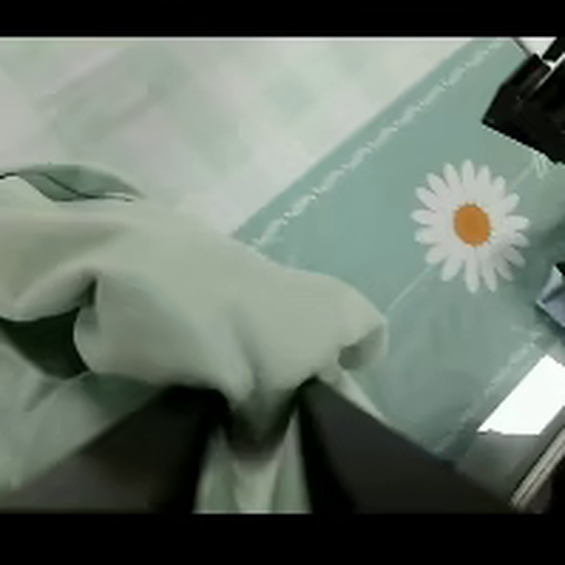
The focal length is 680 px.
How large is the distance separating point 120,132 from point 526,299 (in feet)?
1.239

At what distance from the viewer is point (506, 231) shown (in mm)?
625

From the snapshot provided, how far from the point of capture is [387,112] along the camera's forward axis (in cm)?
60.9

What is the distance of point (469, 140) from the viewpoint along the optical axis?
0.635 m

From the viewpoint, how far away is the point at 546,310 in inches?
24.18

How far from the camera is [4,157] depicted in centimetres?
47.9

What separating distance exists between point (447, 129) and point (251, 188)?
206 mm

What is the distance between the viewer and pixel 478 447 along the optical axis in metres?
0.559

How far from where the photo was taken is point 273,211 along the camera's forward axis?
21.48 inches

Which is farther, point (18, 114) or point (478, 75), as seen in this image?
point (478, 75)

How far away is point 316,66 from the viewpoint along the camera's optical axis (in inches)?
23.32

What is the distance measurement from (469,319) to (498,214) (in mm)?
107

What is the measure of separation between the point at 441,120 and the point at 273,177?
0.181 meters

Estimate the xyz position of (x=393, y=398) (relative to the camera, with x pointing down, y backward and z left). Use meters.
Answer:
(0.092, -0.543, -0.088)

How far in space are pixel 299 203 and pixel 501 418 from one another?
0.247 metres

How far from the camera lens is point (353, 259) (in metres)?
0.562

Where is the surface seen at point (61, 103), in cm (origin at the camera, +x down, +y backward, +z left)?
(-13.3, -50.3, 16.5)

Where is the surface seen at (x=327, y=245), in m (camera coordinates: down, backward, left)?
(-0.030, -0.556, -0.037)

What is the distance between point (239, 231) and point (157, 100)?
0.121 m
